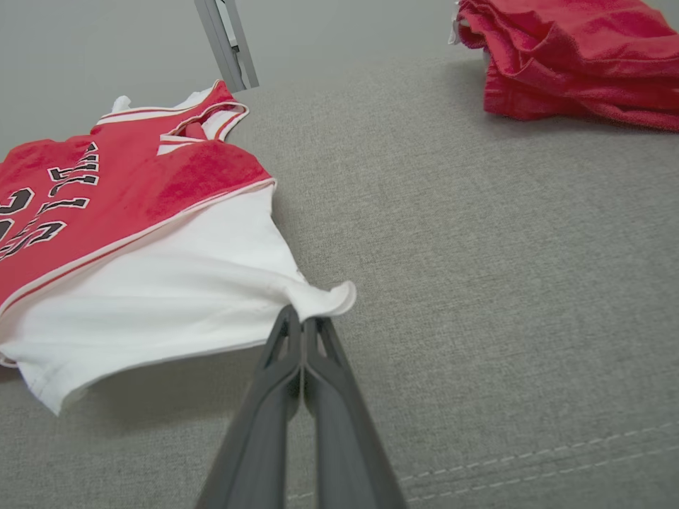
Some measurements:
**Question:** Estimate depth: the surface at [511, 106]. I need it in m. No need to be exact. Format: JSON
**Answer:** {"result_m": 0.23}

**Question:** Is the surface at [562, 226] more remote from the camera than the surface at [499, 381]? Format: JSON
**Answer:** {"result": true}

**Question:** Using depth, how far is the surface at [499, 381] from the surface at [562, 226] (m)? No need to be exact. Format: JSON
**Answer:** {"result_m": 0.09}

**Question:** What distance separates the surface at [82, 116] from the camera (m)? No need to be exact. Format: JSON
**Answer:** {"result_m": 0.68}

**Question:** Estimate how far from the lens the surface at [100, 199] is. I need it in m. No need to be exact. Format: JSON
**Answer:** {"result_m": 0.22}

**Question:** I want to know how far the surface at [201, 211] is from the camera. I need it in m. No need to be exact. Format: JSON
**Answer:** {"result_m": 0.18}

